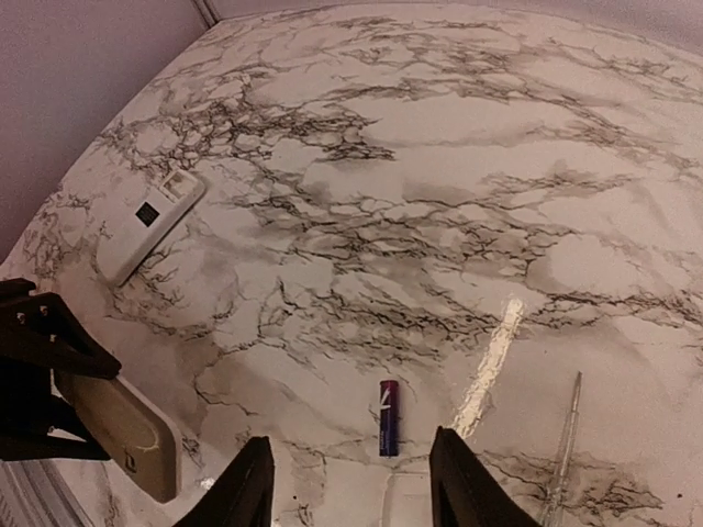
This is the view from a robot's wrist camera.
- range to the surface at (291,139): 35.2 cm
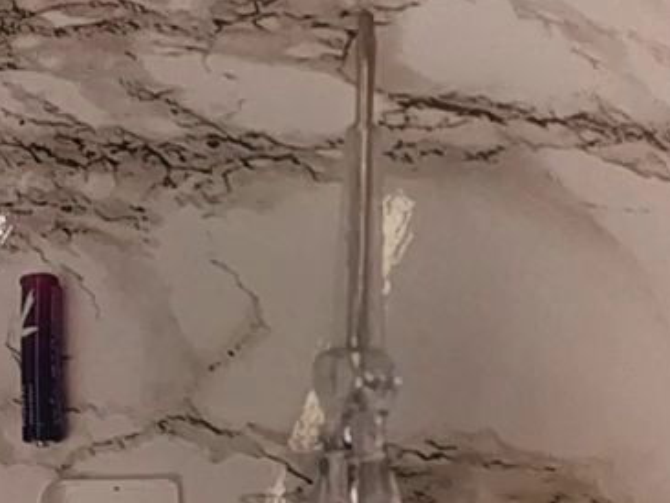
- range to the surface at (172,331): 15.4 cm
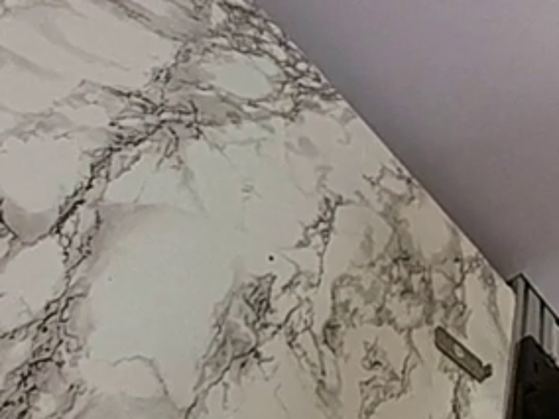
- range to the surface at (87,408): 26.1 cm
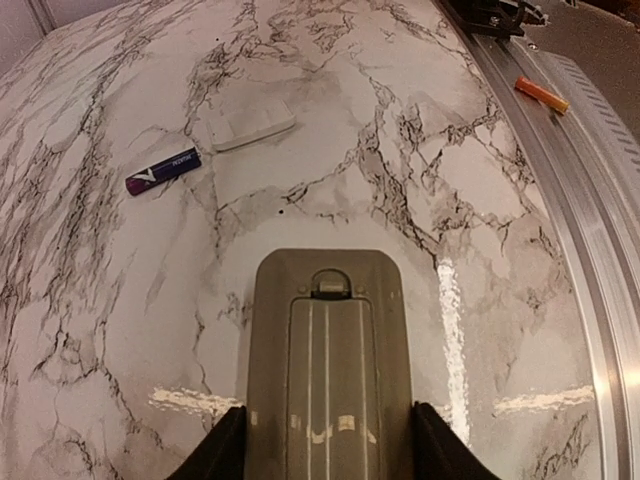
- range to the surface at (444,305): 12.6 cm
